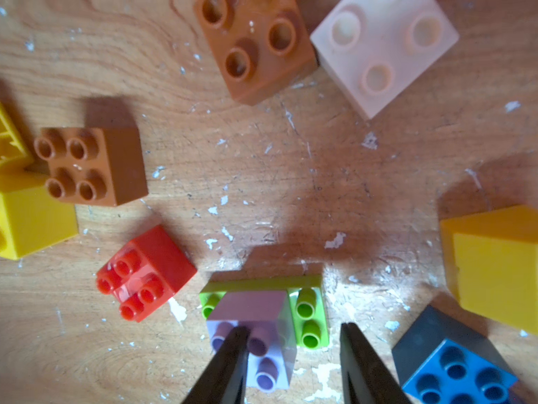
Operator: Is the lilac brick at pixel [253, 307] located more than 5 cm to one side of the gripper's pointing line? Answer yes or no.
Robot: No.
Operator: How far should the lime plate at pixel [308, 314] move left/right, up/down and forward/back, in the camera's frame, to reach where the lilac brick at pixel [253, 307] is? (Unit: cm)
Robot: 2.4 left, then 0.6 up, then 0.6 back
